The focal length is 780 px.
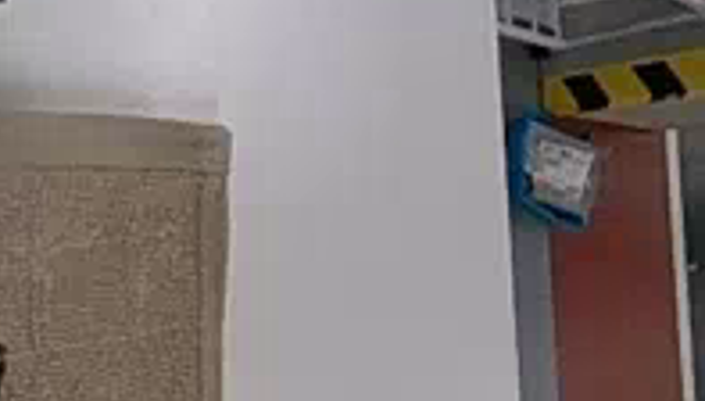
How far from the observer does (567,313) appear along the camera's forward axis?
2242 millimetres

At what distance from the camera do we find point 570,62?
2.042 m

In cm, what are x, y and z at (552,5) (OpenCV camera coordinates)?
(51.5, -50.5, 202.2)

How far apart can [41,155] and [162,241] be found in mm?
52

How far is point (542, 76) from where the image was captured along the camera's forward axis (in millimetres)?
2098

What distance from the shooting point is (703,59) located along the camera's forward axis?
6.008 ft

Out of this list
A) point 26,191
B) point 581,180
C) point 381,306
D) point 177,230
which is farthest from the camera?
point 581,180

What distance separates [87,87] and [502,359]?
26.2 cm

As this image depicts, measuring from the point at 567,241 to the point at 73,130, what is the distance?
2.145 m

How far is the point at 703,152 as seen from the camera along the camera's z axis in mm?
3062

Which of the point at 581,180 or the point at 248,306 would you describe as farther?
the point at 581,180

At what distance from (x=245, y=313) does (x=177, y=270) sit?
38 millimetres

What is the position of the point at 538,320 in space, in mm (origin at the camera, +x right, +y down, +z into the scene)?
(493, 319, 2119)

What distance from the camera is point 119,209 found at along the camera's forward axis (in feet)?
0.820

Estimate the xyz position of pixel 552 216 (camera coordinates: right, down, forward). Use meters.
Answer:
(0.496, 0.039, 1.973)

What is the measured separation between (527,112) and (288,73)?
69.83 inches

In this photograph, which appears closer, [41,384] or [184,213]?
[41,384]

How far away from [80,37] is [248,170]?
0.081 m

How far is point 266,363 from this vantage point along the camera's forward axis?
0.299 metres

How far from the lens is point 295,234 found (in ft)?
1.024

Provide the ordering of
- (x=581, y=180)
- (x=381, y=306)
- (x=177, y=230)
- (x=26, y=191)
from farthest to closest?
1. (x=581, y=180)
2. (x=381, y=306)
3. (x=177, y=230)
4. (x=26, y=191)

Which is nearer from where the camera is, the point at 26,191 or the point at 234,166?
the point at 26,191

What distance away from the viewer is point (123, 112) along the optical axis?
25.8cm
